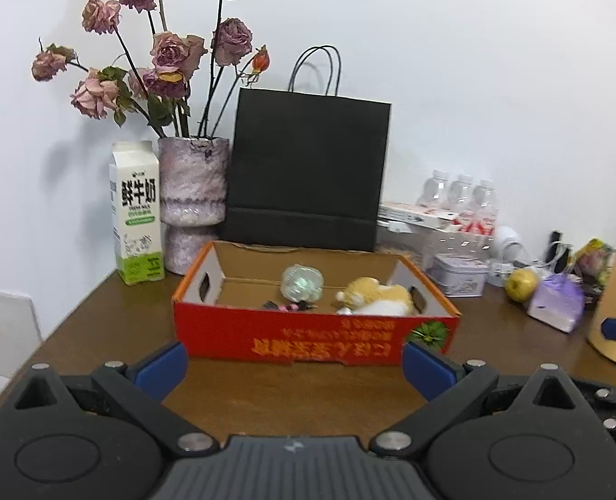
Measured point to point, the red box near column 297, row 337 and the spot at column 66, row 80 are 71.6 centimeters apart.
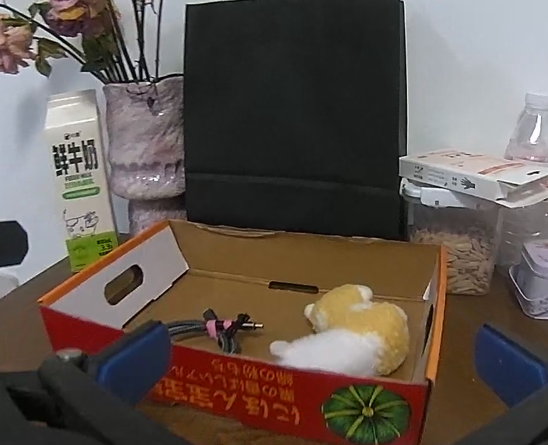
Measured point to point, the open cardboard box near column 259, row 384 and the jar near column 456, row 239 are 28.3 centimeters apart.
